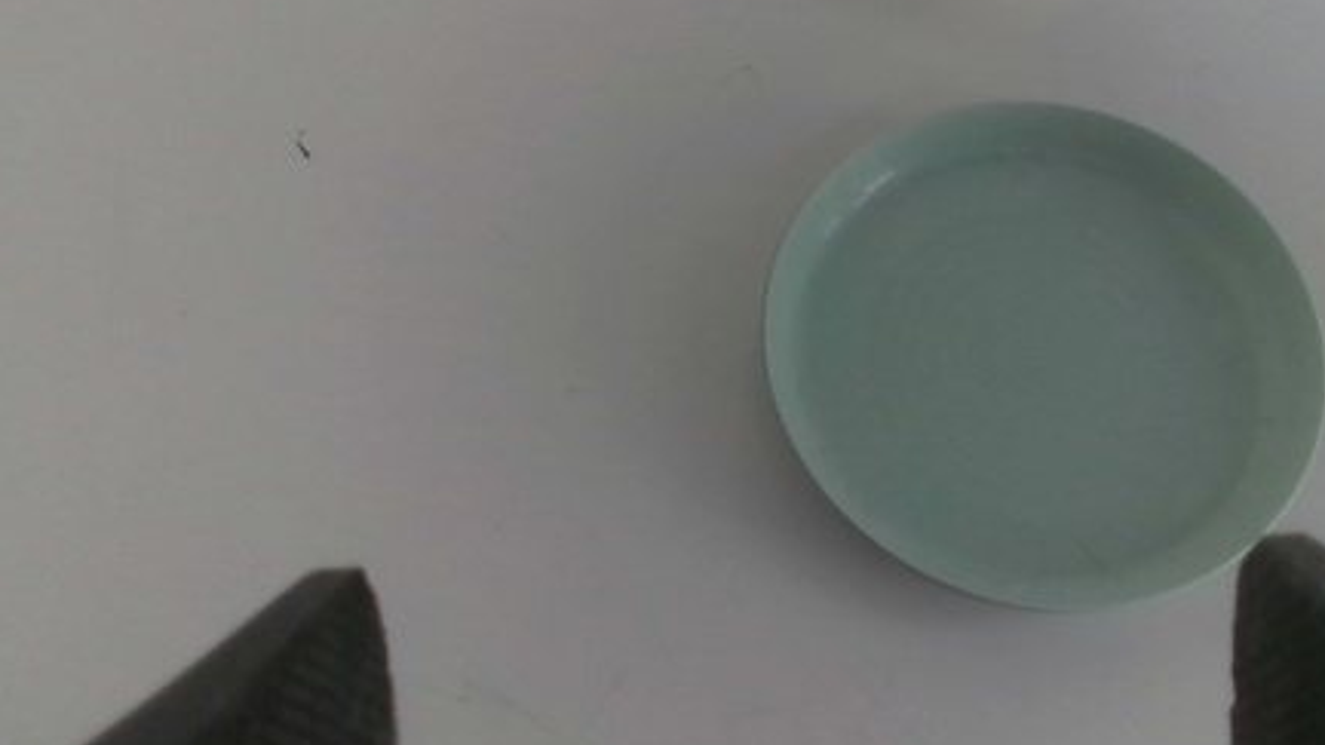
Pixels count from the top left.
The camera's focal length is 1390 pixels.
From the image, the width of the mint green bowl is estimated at 184 mm.
